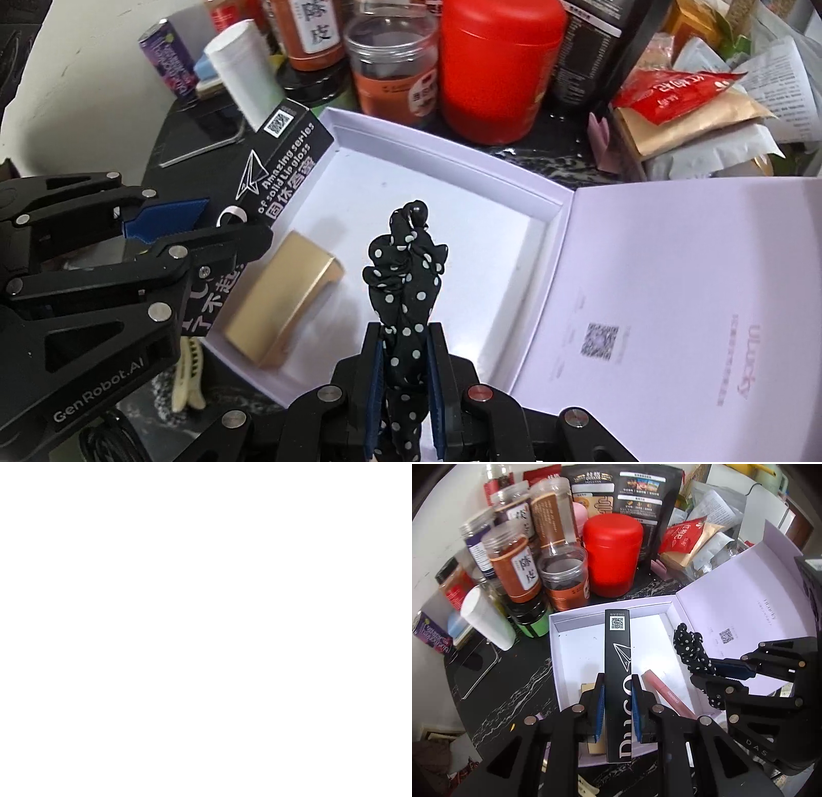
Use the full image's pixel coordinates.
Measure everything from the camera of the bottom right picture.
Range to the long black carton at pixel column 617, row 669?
10.4 cm.

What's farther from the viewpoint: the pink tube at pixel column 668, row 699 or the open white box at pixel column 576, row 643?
The open white box.

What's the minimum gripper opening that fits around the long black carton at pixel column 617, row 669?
1.8 cm.

